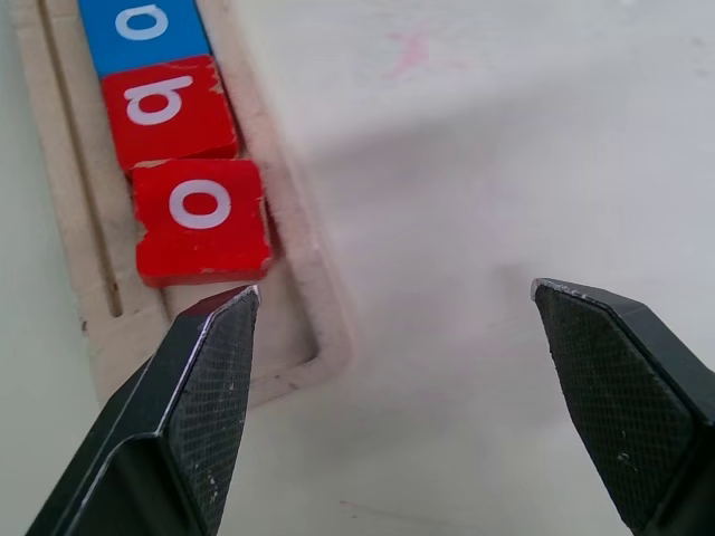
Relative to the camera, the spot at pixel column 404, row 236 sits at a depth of 4.6 inches.
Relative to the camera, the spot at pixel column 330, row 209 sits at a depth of 4.6 inches.
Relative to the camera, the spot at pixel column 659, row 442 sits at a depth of 2.4 inches.
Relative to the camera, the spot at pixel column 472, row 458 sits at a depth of 3.9 inches.
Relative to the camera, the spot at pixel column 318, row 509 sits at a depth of 3.7 inches.
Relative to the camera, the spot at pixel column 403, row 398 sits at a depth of 4.1 inches.
